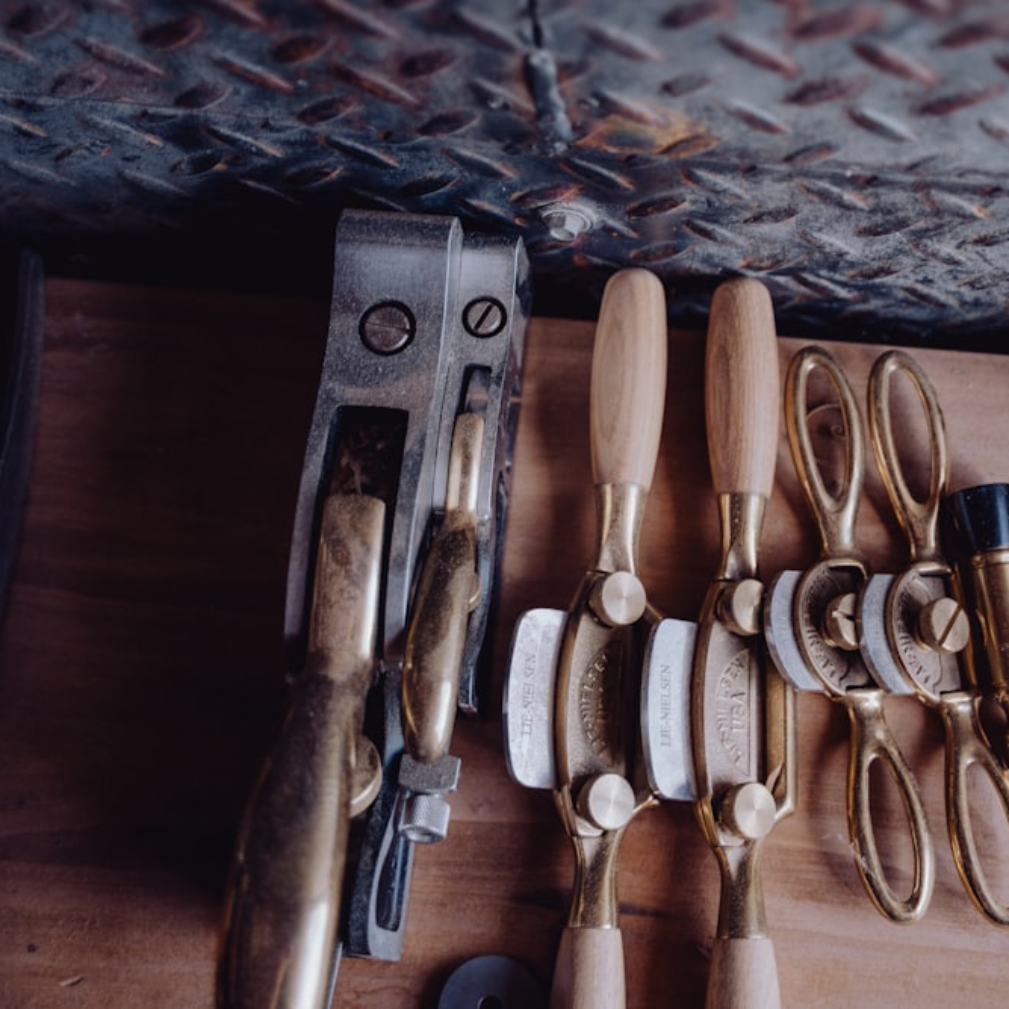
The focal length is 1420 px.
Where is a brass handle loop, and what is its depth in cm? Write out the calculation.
Location: (863, 808)
Edges: (859, 690), (908, 920)
Span in the image = √((908 - 859)² + (920 - 690)²) = 235 px
True span ≈ 6.6 cm
Depth = focal length · true span / span in the image = 1420 · 6.6 / 235 = 39.9 cm
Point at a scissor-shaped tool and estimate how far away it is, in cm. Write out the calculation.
Location: (832, 628)
Edges: (800, 351), (896, 918)
Span in the image = √((896 - 800)² + (918 - 351)²) = 575 px
True span ≈ 16.3 cm
Depth = focal length · true span / span in the image = 1420 · 16.3 / 575 = 40.3 cm
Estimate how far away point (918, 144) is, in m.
0.370
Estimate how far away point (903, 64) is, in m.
0.344
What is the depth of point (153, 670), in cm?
42.1
